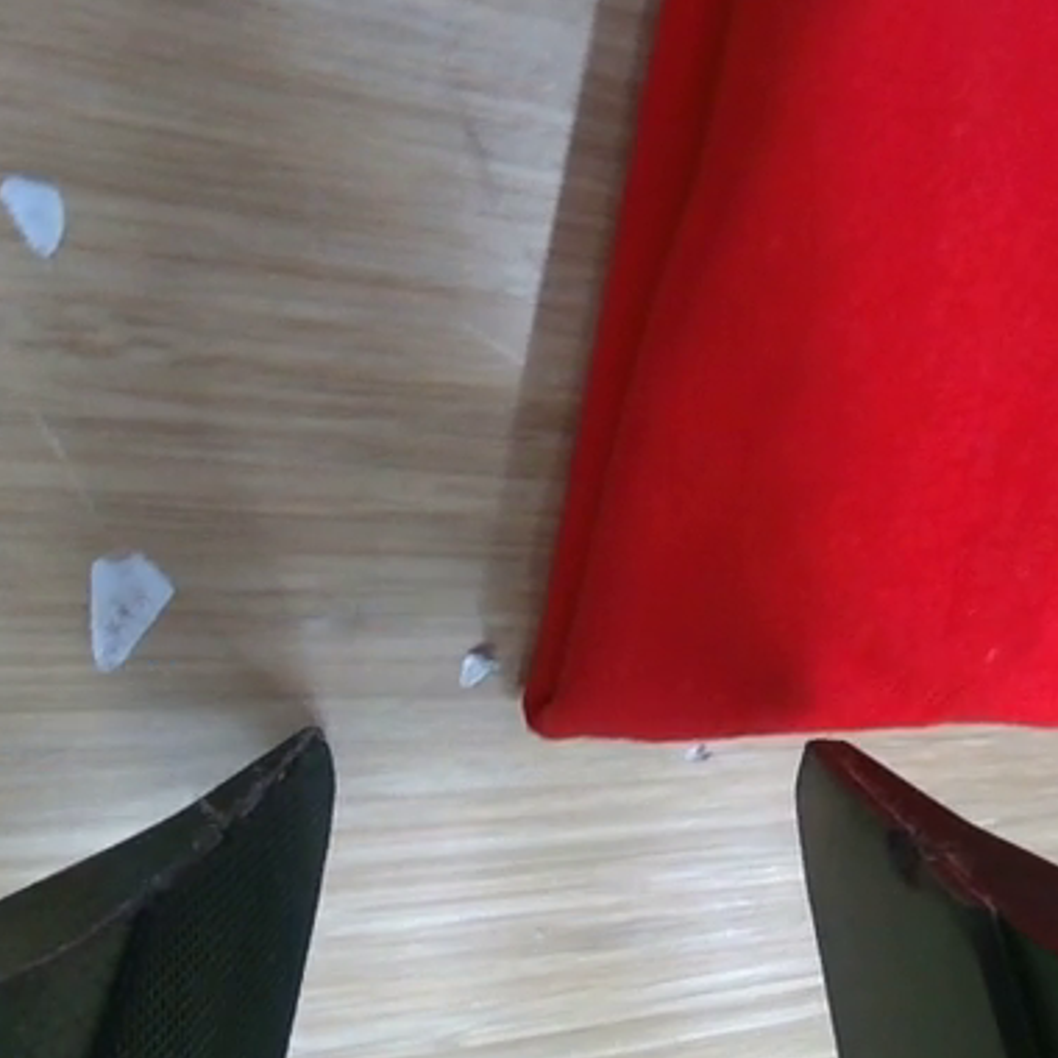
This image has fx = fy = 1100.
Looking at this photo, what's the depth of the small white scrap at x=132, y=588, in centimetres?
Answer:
About 12.7 centimetres.
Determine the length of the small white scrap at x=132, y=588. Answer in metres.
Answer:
It's 0.011 metres long.
